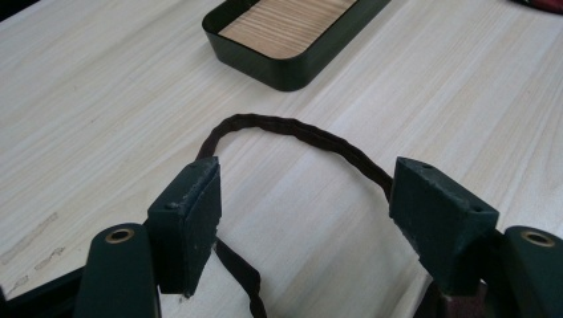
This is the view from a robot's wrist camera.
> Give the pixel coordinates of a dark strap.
column 299, row 129
